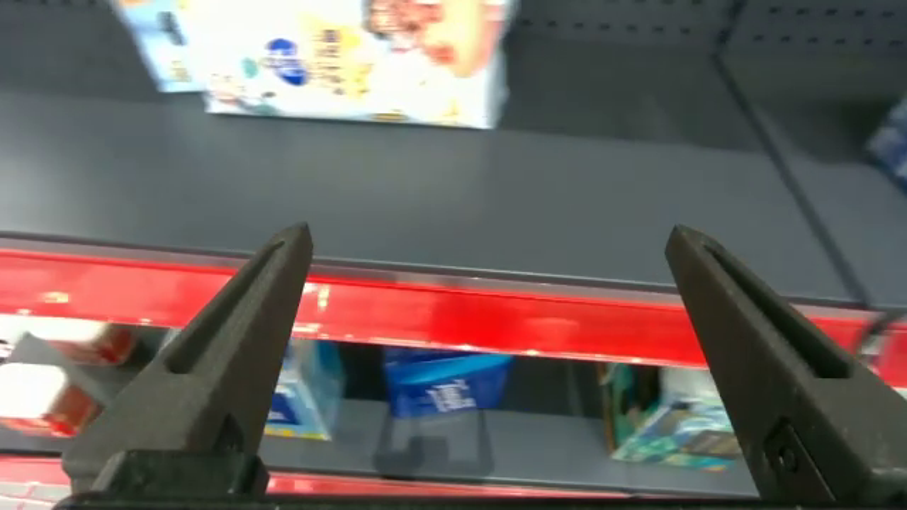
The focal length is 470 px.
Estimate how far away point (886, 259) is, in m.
0.28
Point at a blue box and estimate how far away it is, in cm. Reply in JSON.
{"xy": [306, 398], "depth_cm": 50.6}
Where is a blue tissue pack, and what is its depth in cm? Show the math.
Pixel: (442, 381)
Opposite edges: (387, 382), (505, 382)
Apparent size = 505 − 387 = 118 px
Real size ≈ 14.3 cm
Distance from the camera = focal length × real size ÷ apparent size = 470 × 14.3 ÷ 118 = 57.0 cm
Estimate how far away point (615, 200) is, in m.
0.30
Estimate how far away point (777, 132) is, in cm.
35.7
